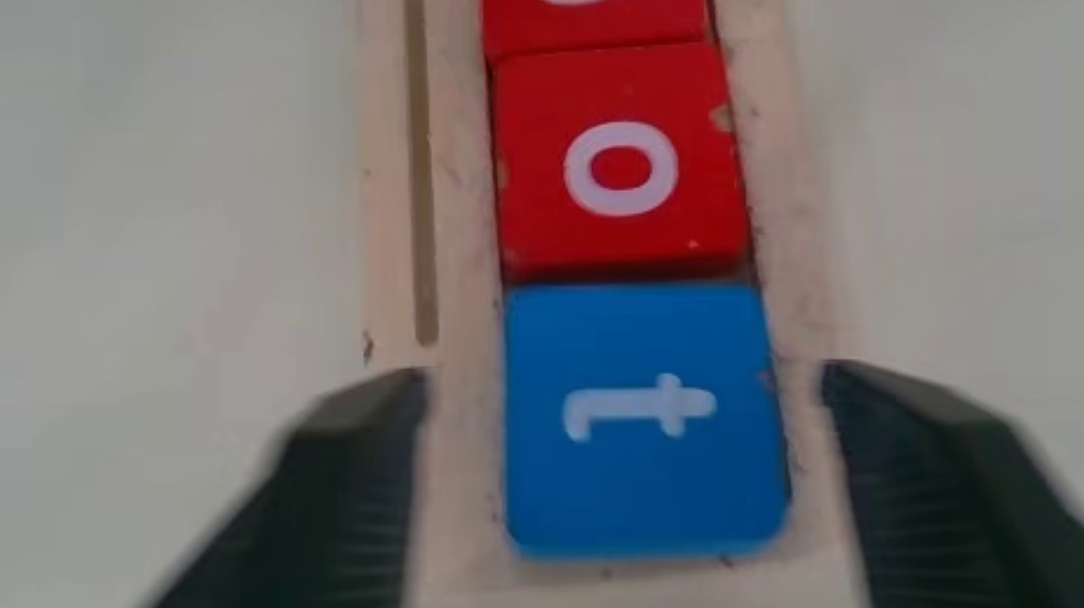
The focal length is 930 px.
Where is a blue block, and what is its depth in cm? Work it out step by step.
Location: (646, 435)
Edge pixels: (507, 422), (780, 422)
Apparent span = 780 - 507 = 273 px
Physical span ≈ 2.9 cm
Distance from the camera = focal length · physical span / apparent span = 930 · 2.9 / 273 = 9.9 cm
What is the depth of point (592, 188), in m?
0.11
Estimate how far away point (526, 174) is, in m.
0.11
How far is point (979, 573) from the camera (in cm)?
6.9
